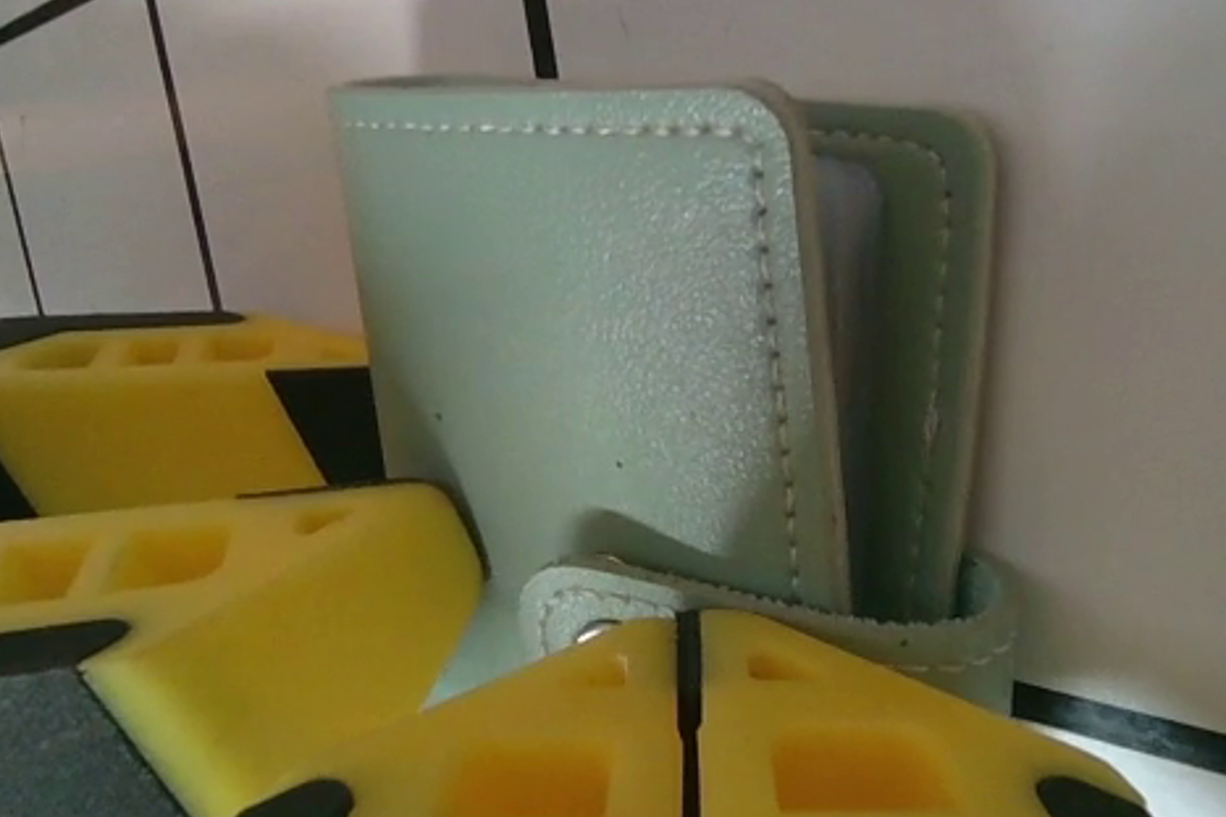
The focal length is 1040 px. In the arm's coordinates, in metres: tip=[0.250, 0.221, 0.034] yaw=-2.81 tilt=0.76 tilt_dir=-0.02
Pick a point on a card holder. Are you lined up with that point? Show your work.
Card holder: at (678, 319)
Going straight down, the gripper lands at: (838, 572)
Error right in the image ≈ -0.002 m
Error up in the image ≈ 0.032 m
Image right, in the arm's axes = (cos(yaw), sin(yaw)) = (cos(-2.81), sin(-2.81)) = (-0.946, -0.326)
Image up, in the arm's axes = (-sin(yaw), cos(yaw)) = (0.326, -0.946)
Move = error right × image right + error up × image up = -0.002 × (-0.946, -0.326) + 0.032 × (0.326, -0.946) = (0.012, -0.030) m
Goal = tip + move = (0.250, 0.221) + (0.012, -0.030) = (0.262, 0.191) m
Distance to move = √(0.012² + (-0.030)²) = 0.032 m
Lined up (within 0.02 m)? 0.032 ≥ 0.02, so no
